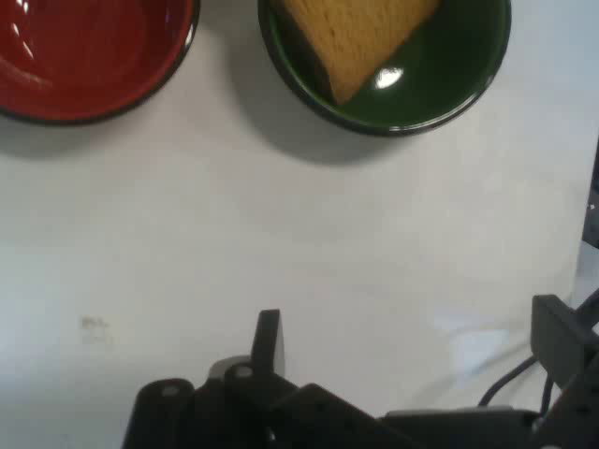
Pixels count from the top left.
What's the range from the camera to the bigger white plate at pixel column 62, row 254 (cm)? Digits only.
Not in view
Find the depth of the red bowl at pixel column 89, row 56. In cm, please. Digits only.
36.3
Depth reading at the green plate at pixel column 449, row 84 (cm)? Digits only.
37.9
